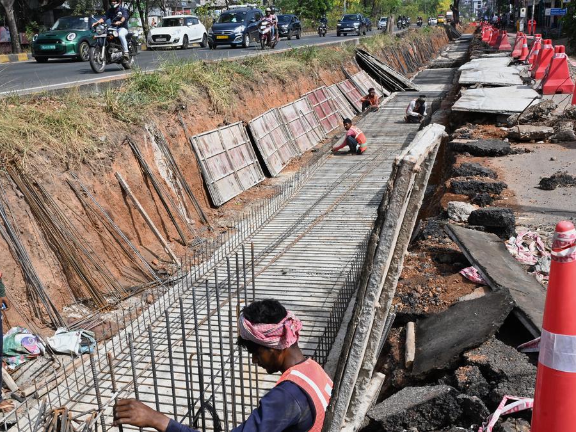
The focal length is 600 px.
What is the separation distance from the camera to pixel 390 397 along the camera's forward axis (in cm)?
359

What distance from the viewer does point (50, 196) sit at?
6.75 meters

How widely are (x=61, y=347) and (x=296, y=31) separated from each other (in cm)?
3206

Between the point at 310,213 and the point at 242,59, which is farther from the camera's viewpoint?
the point at 242,59

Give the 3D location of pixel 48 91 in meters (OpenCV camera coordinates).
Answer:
(-3.64, -1.90, 9.19)

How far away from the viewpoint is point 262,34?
23.2 metres

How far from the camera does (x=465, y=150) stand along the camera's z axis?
9.65 m

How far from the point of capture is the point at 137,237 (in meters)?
7.93

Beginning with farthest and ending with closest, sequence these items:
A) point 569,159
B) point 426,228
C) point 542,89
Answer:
1. point 542,89
2. point 569,159
3. point 426,228

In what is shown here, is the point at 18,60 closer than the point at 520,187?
No

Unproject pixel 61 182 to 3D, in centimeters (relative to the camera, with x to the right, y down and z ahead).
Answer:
(-268, -40, 711)

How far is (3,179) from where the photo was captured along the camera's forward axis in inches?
253

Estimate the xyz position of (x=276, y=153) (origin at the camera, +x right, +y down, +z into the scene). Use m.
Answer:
(-0.24, -1.33, 12.81)

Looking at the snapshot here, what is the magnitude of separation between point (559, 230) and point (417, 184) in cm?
64

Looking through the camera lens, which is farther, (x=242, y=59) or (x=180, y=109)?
(x=242, y=59)

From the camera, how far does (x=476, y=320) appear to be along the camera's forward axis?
3.98 metres

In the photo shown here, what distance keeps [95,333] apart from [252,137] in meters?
6.83

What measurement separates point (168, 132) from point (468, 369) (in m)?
7.32

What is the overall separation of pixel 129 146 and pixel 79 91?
172 centimetres

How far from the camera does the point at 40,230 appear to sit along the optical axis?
21.3ft

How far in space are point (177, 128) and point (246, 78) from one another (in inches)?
154

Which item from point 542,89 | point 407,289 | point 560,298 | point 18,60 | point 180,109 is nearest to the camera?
point 560,298

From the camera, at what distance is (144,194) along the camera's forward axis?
28.0ft
